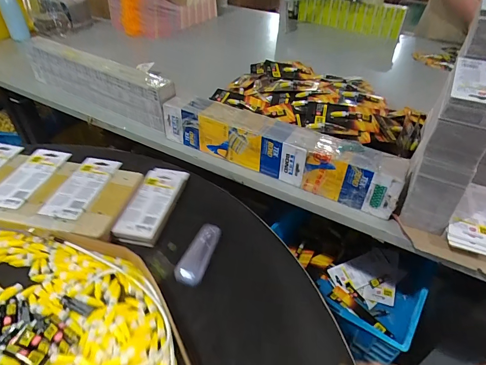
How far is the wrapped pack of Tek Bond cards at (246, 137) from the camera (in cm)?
70.5
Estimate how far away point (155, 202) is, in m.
0.594
